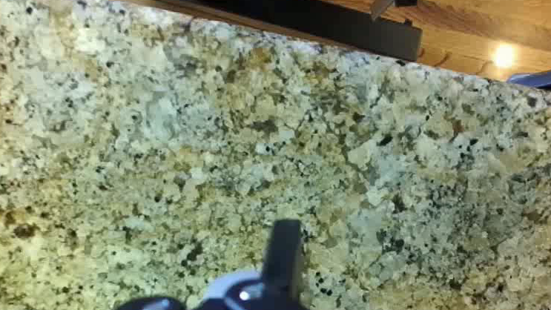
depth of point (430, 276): 443 millimeters
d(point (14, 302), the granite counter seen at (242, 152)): 216 millimeters
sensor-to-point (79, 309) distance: 454 millimeters
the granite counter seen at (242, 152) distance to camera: 438 millimeters
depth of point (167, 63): 435 millimeters
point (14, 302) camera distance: 454 millimeters
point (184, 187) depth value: 442 millimeters
